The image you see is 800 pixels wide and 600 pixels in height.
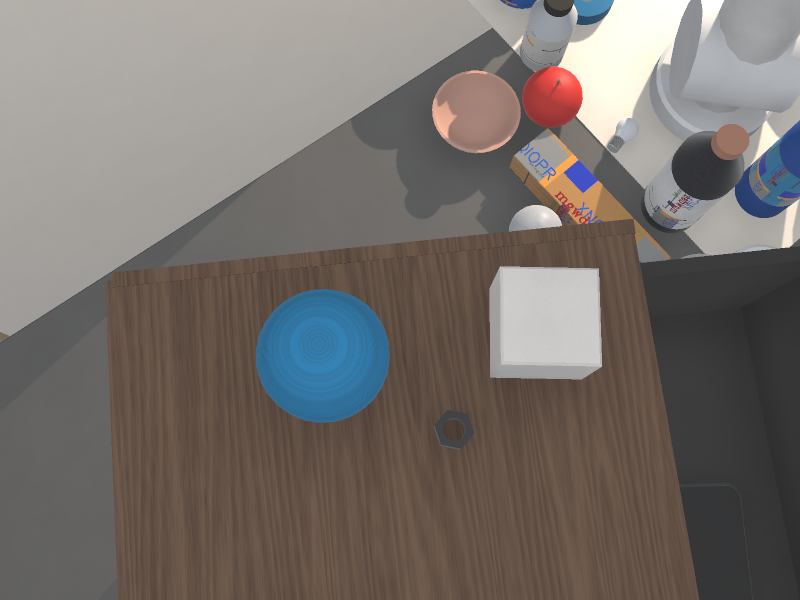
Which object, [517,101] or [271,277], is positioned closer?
[271,277]

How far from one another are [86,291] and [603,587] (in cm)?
71.2

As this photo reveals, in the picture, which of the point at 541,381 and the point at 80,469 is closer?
the point at 541,381

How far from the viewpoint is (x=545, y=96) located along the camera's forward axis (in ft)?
3.089

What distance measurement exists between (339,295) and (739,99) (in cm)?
67.8

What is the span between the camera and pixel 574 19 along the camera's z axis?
931mm

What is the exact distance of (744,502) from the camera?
566 mm

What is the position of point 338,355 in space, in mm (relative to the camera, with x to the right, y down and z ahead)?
(-25, 22, 358)

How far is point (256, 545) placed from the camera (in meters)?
0.396

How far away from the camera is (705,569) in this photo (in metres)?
0.548

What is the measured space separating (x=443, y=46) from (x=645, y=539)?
1.512 meters

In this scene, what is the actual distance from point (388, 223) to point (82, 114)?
52.2 centimetres

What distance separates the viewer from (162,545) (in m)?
0.395

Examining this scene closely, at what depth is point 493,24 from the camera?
102.2 centimetres

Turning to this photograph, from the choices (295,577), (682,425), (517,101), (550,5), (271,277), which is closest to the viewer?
(295,577)

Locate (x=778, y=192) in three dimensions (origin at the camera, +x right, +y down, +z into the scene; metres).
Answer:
(0.387, -0.110, 0.905)

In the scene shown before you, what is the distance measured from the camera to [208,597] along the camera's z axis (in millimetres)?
391
